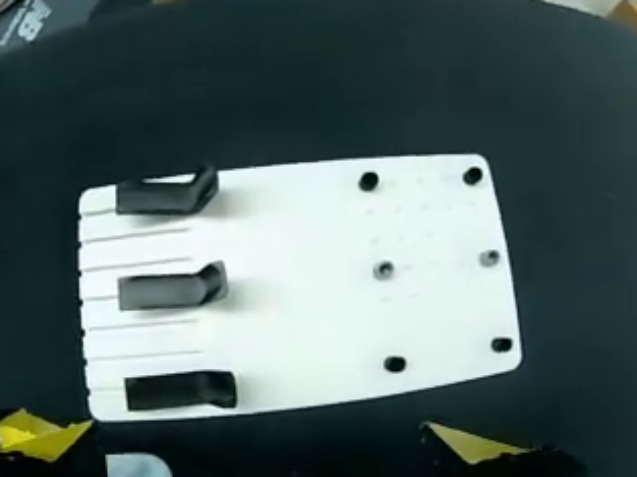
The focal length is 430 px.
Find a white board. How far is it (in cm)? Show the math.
Pixel: (305, 329)
Edge pixels: (282, 167), (309, 407)
Apparent span = sqrt((309 - 282)^2 + (407 - 167)^2) = 242 px
Real span: about 15.8 cm
Distance from the camera = focal length * real span / apparent span = 430 * 15.8 / 242 = 28.1 cm
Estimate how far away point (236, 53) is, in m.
0.308
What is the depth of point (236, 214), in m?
0.278
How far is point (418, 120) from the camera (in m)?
0.296
